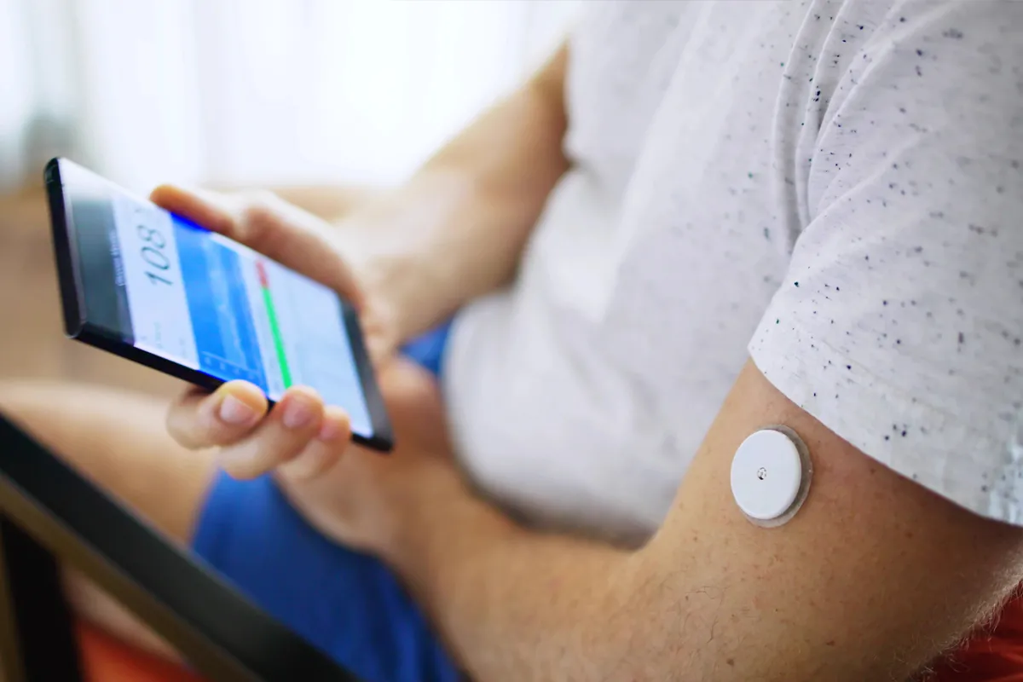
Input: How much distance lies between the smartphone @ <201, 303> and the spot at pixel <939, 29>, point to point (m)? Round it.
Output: 0.26 meters.
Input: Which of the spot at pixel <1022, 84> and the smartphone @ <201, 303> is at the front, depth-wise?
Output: The spot at pixel <1022, 84>.
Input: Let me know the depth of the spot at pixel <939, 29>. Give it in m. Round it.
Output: 0.29 meters.
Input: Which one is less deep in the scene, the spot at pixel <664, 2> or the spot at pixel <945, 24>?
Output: The spot at pixel <945, 24>.
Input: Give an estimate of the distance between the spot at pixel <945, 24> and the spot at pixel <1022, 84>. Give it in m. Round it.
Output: 0.03 meters.
